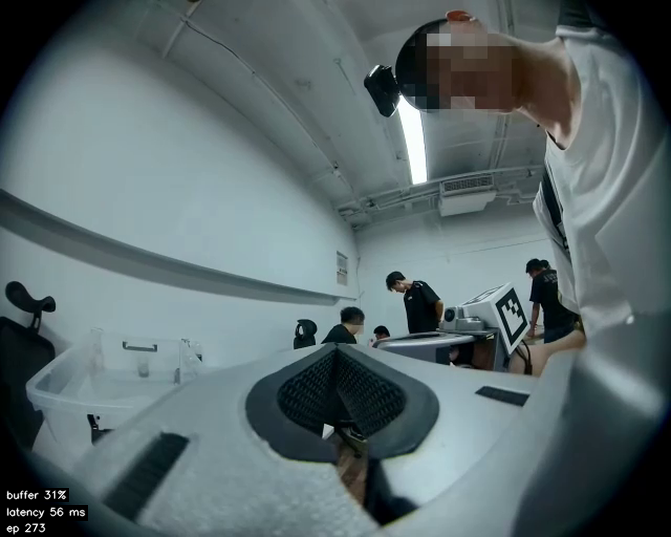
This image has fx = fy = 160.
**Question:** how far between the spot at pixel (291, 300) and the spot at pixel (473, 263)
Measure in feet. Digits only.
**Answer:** 9.7

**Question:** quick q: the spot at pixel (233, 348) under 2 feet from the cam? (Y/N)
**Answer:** N

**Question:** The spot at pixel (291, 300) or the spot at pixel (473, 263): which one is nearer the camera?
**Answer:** spot at pixel (291, 300)

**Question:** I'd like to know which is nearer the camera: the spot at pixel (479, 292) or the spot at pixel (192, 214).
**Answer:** spot at pixel (192, 214)

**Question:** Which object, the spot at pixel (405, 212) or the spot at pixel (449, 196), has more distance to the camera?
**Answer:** spot at pixel (405, 212)

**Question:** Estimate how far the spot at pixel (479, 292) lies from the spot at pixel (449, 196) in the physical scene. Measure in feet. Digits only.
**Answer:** 5.5

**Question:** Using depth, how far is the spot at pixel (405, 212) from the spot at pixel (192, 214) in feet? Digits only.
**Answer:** 10.8

